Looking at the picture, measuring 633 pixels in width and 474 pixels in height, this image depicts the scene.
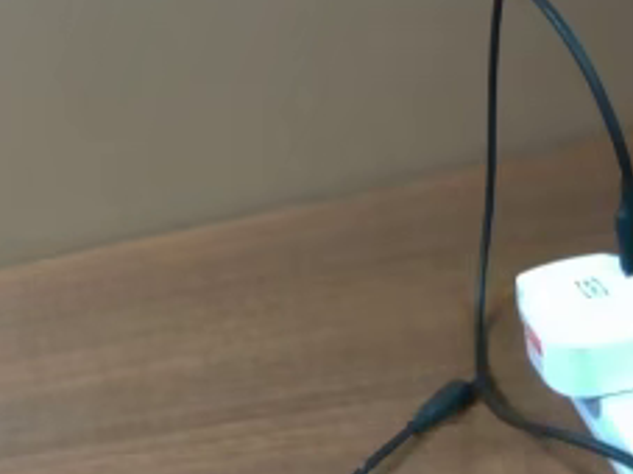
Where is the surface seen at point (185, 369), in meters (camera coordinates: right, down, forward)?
(-0.070, 0.070, 0.474)

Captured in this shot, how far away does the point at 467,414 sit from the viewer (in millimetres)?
401

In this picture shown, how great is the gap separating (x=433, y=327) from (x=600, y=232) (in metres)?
0.12

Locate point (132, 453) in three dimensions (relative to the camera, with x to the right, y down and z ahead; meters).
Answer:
(-0.087, 0.102, 0.419)

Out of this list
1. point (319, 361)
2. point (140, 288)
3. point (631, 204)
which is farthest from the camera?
point (140, 288)

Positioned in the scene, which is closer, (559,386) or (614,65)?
(559,386)

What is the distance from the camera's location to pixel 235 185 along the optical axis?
0.63 metres

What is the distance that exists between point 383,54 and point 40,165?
24.3cm

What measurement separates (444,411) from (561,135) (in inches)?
11.20

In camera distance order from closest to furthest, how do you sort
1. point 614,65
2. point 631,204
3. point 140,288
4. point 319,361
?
point 631,204, point 319,361, point 140,288, point 614,65

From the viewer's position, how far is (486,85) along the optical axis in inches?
23.89

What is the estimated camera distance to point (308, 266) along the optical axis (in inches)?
21.57

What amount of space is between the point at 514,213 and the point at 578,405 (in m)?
0.20

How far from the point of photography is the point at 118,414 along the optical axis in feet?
1.47

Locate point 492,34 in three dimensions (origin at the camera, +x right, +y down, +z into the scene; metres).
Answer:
(0.107, -0.127, 0.590)

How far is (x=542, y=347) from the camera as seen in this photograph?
1.176 feet

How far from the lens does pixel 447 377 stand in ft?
1.40

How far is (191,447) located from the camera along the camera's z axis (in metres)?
0.41

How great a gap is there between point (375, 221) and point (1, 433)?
0.26 metres

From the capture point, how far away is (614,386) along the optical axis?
34.9 cm

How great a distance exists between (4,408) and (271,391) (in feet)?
0.50

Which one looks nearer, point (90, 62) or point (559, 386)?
point (559, 386)

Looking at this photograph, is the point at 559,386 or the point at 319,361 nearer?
the point at 559,386
